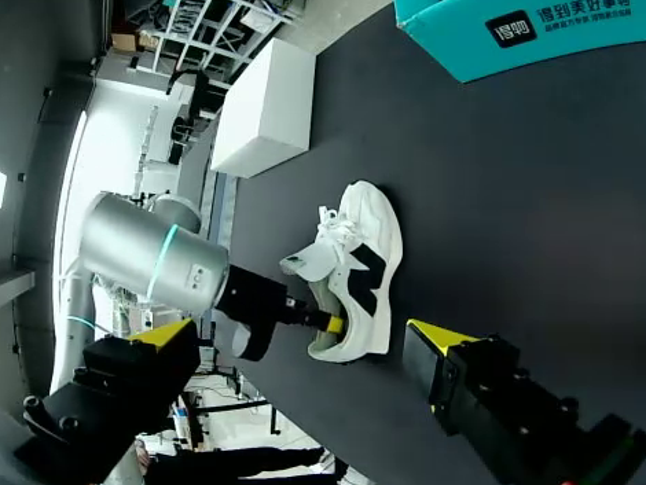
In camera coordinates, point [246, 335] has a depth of thirty-four centimetres.
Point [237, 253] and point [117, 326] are one hundred thirty-three centimetres apart.
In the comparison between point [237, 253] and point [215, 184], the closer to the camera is point [237, 253].
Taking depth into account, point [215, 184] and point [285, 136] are eighty-seven centimetres apart.
